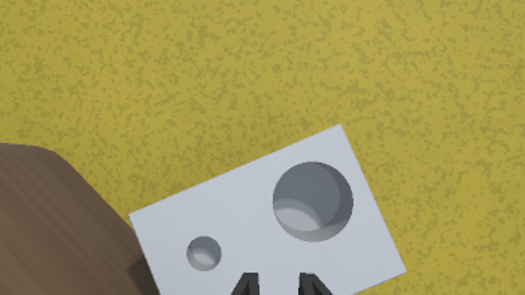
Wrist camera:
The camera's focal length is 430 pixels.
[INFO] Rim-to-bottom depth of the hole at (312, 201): 2 centimetres
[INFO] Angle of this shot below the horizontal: 87 deg
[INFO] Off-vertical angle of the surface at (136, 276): 0 deg
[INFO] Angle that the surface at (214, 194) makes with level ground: 0 deg
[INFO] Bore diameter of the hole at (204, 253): 1 centimetre
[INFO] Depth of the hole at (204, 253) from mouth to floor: 1 centimetre
